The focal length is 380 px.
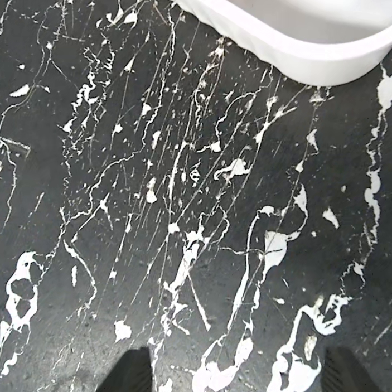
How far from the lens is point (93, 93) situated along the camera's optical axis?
258mm

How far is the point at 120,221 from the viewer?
0.242 metres

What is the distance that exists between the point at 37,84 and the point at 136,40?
7.7 cm

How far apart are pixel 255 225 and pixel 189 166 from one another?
53mm

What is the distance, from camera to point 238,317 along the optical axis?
21.4 centimetres

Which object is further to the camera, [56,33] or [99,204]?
[56,33]

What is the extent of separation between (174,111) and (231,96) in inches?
1.47

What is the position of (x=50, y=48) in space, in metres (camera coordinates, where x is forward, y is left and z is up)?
(0.272, 0.101, 0.099)

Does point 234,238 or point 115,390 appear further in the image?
point 234,238

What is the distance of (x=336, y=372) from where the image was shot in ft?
0.313

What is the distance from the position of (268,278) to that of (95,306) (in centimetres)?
10.5

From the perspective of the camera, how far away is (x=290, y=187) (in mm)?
213

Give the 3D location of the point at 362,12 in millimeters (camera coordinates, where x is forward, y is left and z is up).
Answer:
(204, -100, 102)

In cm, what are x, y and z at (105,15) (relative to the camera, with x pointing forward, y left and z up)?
(26.3, 6.2, 11.9)

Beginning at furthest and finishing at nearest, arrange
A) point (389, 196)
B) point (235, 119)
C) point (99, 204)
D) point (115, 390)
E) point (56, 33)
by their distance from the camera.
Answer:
point (56, 33) → point (99, 204) → point (235, 119) → point (389, 196) → point (115, 390)

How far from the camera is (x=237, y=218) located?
22.0 centimetres

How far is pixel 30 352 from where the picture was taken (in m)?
0.250

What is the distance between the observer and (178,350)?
223 millimetres

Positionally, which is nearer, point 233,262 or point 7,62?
point 233,262

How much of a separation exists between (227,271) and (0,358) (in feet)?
0.488

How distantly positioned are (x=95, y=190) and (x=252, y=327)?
124mm

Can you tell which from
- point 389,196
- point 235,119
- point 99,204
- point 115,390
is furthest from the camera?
point 99,204

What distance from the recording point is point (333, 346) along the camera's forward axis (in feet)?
0.649
